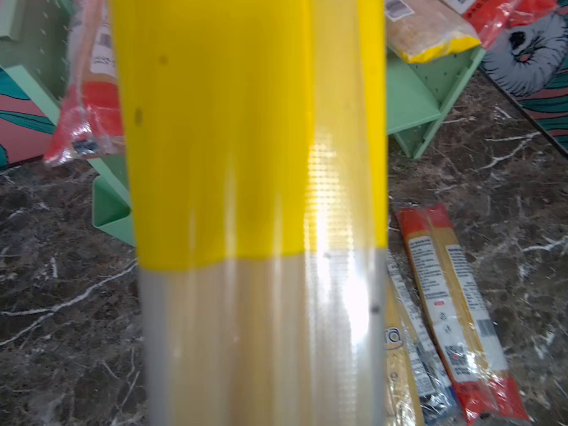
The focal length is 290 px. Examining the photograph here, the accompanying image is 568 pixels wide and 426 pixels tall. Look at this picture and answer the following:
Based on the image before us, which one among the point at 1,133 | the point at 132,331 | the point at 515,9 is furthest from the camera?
the point at 1,133

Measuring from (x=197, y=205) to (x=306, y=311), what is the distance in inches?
1.35

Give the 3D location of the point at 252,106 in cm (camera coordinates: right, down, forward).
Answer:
(-0.7, -2.3, 6.5)

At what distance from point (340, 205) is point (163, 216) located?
41 millimetres

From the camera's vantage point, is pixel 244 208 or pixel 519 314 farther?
pixel 519 314

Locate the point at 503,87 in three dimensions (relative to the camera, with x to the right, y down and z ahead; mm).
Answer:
(551, -295, 720)

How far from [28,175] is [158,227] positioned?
73.0 cm

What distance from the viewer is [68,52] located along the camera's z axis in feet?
0.829

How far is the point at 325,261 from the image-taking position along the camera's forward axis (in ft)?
0.225

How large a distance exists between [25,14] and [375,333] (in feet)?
1.123

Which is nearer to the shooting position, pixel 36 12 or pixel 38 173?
pixel 36 12

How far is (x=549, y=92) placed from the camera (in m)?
0.631

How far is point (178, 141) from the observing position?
0.208 ft

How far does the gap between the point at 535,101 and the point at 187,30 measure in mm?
872

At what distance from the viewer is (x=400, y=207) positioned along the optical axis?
1.755 ft

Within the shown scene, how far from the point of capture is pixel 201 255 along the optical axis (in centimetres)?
6.6

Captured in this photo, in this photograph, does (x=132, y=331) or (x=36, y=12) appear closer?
(x=36, y=12)

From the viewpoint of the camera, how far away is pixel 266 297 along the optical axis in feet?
0.222

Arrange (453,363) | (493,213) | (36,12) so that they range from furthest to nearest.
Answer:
(493,213) → (453,363) → (36,12)

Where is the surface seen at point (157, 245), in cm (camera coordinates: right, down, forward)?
(-3.0, 0.7, 6.6)

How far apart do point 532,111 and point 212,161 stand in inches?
34.67

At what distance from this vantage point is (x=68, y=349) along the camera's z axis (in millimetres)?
443

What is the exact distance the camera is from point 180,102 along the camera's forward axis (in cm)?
6.3
